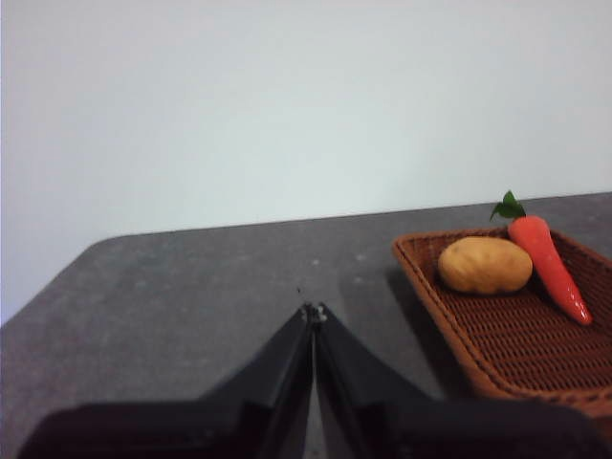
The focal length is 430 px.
pixel of the wicker basket = (516, 344)
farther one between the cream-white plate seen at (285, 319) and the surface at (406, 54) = no cream-white plate visible
